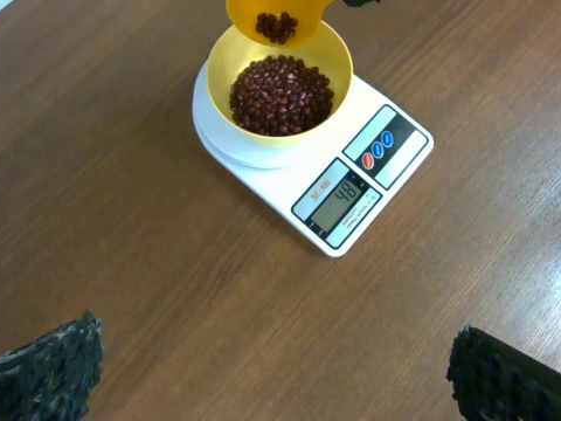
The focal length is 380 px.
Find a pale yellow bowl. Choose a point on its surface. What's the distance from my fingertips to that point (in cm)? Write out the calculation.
Where the fingertips would meet: at (278, 345), depth: about 9.5 cm
Pale yellow bowl: at (324, 53), depth: about 33.7 cm
Ahead = object depth - fingertip depth = 33.7 - 9.5 = 24.2 cm
Right of the fingertips: about 3.8 cm
Down from the fingertips: about -17.5 cm
Total distance = sqrt(ahead^2 + right^2 + down^2) = sqrt(24.2^2 + 3.8^2 + (-17.5)^2) = 30.1 cm
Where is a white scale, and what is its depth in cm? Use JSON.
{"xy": [330, 180], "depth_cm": 34.8}
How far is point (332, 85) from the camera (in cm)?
34.5
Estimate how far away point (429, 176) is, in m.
0.37
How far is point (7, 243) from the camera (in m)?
0.37
